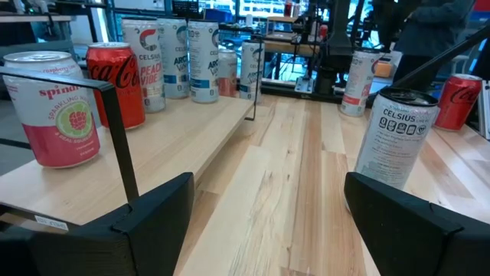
If the black-topped can seen at (x=406, y=110) were nudged slightly leftward in the image, would it get farther sideways from the pink can seen at (x=51, y=106)?
No.
In this photo, which edge of the white can seen at (x=140, y=34) faces toward the black-topped can seen at (x=406, y=110): left or right?
Right.
Which would survive longer if the image were gradually cropped from the left: the white can seen at (x=140, y=34) or the pink can seen at (x=51, y=106)?
The white can.
If y grows downward from the top of the photo, does the white can seen at (x=140, y=34) have a smaller y than the pink can seen at (x=51, y=106)?
Yes.
